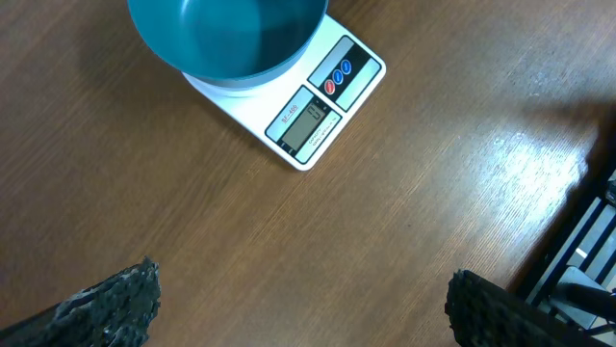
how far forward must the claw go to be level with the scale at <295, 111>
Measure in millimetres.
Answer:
The scale at <295, 111>: 256 millimetres.
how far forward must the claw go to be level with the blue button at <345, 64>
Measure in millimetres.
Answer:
The blue button at <345, 64>: 286 millimetres.
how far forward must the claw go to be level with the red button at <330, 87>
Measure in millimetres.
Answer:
The red button at <330, 87>: 272 millimetres.
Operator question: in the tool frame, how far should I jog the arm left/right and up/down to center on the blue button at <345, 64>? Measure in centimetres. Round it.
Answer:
Aligning the claw with the blue button at <345, 64> in the gripper frame takes 4 centimetres to the right and 3 centimetres up.
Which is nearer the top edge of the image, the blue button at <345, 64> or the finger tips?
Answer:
The blue button at <345, 64> is closer to the top edge than the finger tips.
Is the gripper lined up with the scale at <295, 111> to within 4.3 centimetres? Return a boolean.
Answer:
true
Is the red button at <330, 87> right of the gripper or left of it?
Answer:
It's right for the red button at <330, 87>.
